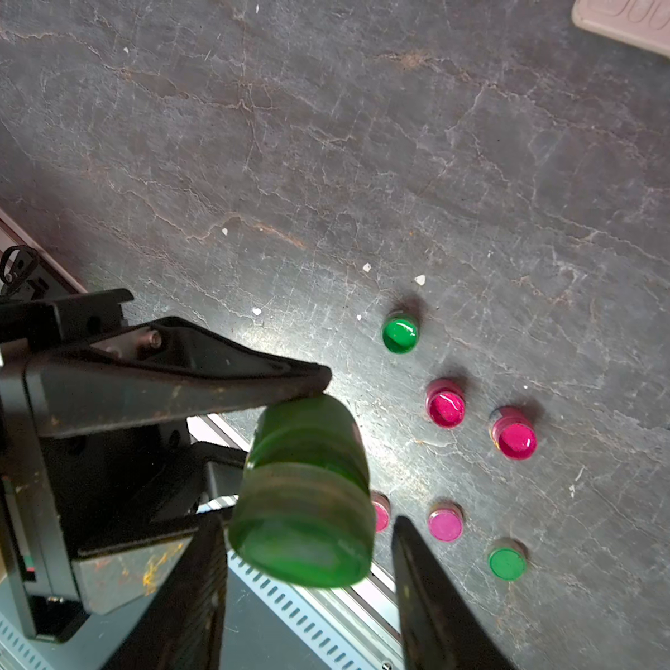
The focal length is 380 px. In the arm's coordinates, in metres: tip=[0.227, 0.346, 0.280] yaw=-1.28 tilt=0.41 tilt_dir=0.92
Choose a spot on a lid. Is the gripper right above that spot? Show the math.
Lid: at (303, 522)
Going straight down, the gripper lands at: (313, 542)
Offset right in the picture ≈ 0.001 m
Offset up in the picture ≈ 0.012 m
Picture right, in the arm's axes = (cos(yaw), sin(yaw)) = (cos(-1.28), sin(-1.28)) = (0.287, -0.958)
Picture up, in the arm's axes = (-sin(yaw), cos(yaw)) = (0.958, 0.287)
Move = offset right × picture right + offset up × picture up = 0.001 × (0.287, -0.958) + 0.012 × (0.958, 0.287) = (0.012, 0.002) m
Goal = tip + move = (0.227, 0.346) + (0.012, 0.002) = (0.239, 0.348) m
Length of the move = √(0.012² + 0.002²) = 0.012 m
Lined up (within 0.02 m)? 0.012 < 0.02, so yes
